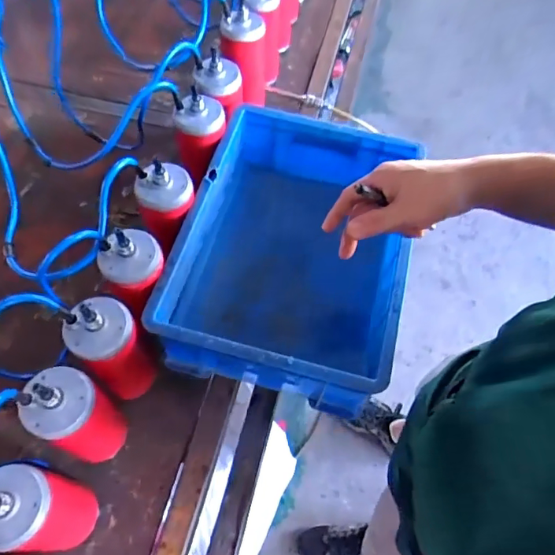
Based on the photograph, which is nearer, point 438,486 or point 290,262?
point 438,486

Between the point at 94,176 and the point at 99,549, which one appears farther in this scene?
the point at 94,176

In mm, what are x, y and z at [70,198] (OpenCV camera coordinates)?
(-357, -135, 838)

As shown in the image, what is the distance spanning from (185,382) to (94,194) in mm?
381

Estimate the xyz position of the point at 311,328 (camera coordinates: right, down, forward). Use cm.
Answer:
(5.2, 8.0, 75.9)

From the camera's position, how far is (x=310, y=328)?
75.9 centimetres

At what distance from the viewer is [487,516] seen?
31.6 centimetres

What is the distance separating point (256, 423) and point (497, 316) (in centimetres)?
122.8

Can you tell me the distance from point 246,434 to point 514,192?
444 millimetres

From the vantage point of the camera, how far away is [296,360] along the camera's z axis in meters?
0.56

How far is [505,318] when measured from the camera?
163.9 cm

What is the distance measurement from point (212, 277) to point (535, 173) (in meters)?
0.42

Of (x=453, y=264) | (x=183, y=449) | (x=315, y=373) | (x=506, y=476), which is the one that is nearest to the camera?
(x=506, y=476)

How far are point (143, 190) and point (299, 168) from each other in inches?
10.67

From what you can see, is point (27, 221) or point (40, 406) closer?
point (40, 406)

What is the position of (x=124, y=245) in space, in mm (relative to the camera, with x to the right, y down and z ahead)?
(-180, -38, 574)

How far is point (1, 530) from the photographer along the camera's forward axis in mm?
440

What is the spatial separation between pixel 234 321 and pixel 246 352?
150 mm

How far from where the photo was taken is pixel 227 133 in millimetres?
747

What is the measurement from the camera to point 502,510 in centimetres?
29.6

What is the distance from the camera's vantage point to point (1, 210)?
77.4 cm

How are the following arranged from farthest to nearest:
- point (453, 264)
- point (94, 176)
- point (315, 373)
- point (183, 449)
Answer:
point (453, 264)
point (94, 176)
point (183, 449)
point (315, 373)

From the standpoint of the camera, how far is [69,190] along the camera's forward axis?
33.30 inches
